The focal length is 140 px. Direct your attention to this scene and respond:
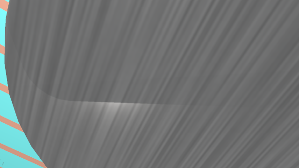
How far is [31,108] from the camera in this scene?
2.3 centimetres

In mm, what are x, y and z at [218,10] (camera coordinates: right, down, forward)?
(8, -9, 17)

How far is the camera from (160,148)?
2.4 centimetres

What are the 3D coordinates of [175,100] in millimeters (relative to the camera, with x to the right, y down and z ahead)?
(4, 2, 21)

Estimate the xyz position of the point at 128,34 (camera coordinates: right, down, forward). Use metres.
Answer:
(-0.003, -0.007, 0.019)

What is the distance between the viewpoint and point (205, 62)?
1.9 cm

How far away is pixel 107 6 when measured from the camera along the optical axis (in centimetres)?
1.8

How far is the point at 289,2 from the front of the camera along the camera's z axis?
0.02 metres

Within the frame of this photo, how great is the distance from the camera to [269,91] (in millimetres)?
20

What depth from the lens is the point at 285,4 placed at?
1.7 cm

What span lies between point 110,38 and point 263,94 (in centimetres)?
2.3

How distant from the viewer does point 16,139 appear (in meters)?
0.18

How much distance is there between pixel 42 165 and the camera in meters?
0.20
